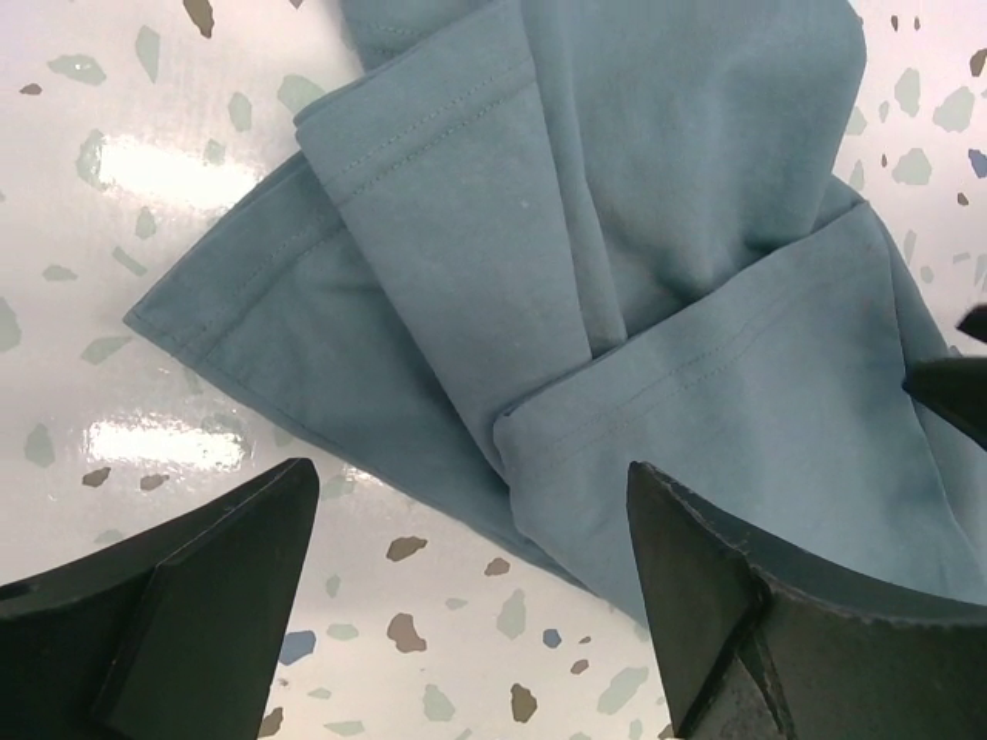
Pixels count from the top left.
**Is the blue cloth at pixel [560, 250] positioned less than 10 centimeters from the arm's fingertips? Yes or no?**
yes

